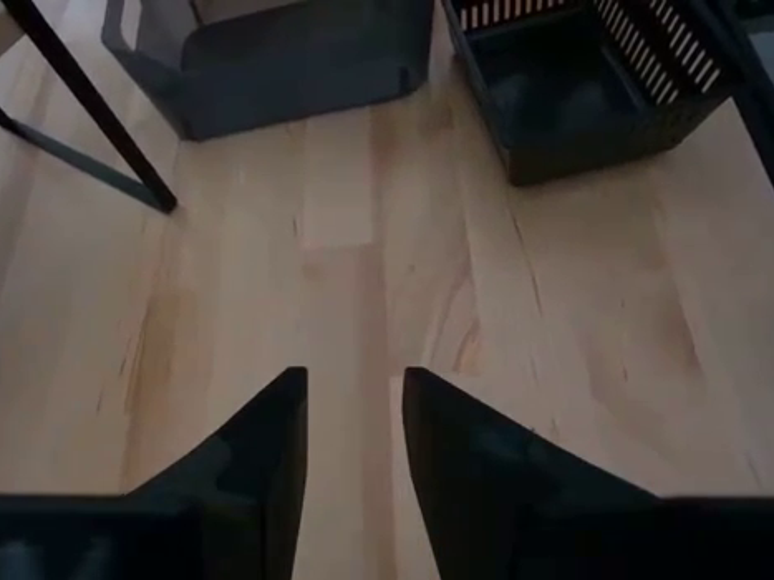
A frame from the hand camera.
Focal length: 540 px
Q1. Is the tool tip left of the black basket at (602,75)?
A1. Yes

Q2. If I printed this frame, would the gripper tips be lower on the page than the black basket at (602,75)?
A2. Yes.

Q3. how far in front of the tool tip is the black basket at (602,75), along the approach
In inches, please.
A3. 9.9 inches ahead.

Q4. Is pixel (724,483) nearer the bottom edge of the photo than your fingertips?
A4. Yes.

